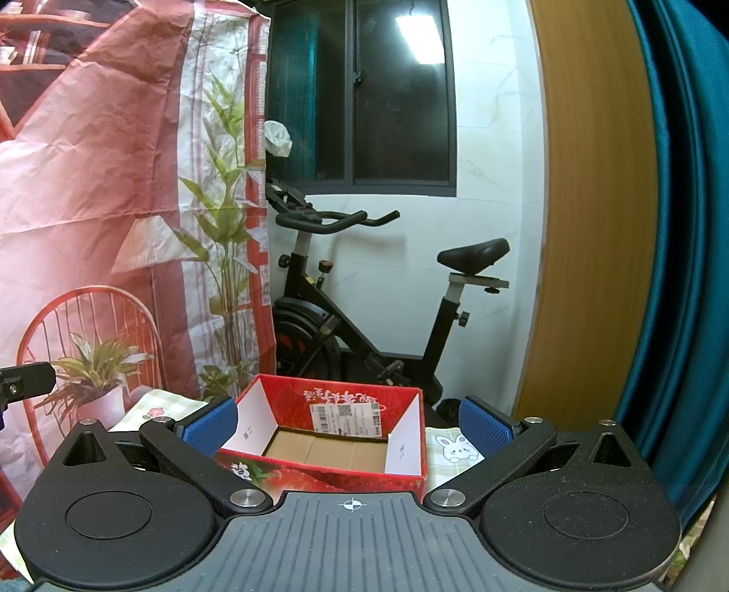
Were the white shipping label @ <330, 418> swapped with the plant @ <102, 366>, would the white shipping label @ <330, 418> move toward the right side of the frame?
No
Put a dot at the midpoint of the white shipping label @ <330, 418> and the plant @ <102, 366>: is the plant @ <102, 366> to the dot's left or right?
Left
